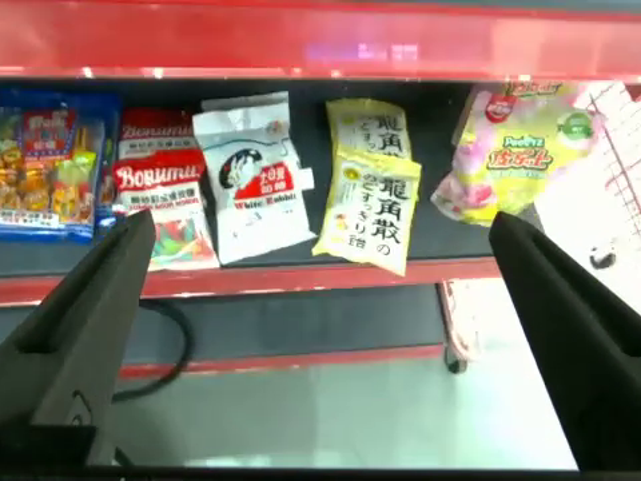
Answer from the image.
The difference in camera distance, the spot at (548, 442) minus the spot at (151, 202), is 0.514 m.
In this photo, of the spot at (620, 67) and the spot at (160, 291), the more distant one is the spot at (160, 291).
Between the spot at (99, 108) and the spot at (398, 364), the lens is nearest to the spot at (99, 108).
